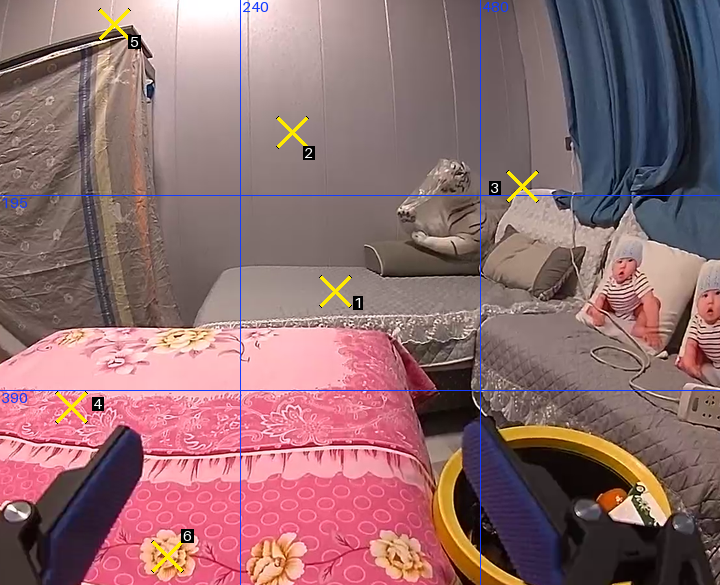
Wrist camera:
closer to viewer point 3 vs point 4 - Point 4
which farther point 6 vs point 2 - Point 2
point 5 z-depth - 1.6 metres
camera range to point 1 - 1.6 metres
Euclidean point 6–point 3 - 2.7 metres
